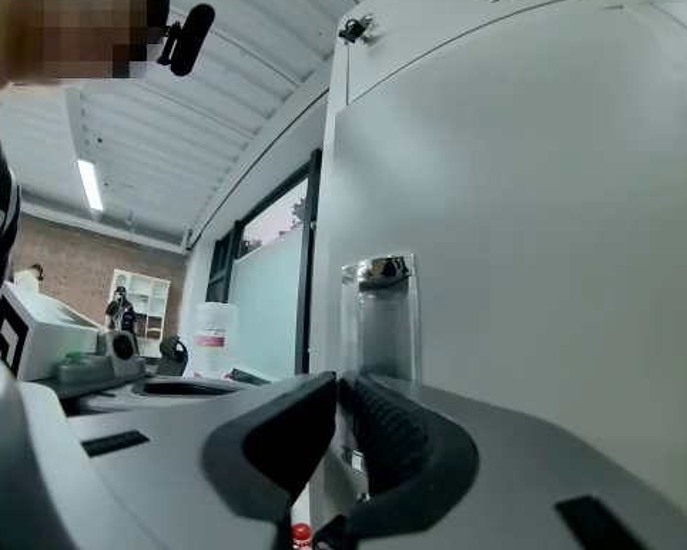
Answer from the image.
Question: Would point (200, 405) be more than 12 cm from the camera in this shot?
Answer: nope

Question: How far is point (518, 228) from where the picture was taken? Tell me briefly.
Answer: Roughly 7.9 cm from the viewpoint.

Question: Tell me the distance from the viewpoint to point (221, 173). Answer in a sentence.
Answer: That's 216.8 cm.

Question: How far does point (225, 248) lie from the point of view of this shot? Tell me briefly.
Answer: Maybe 313.2 cm.

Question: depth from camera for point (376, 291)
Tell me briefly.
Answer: About 11.3 cm.

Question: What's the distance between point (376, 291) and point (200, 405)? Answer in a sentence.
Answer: That's roughly 9.4 cm.

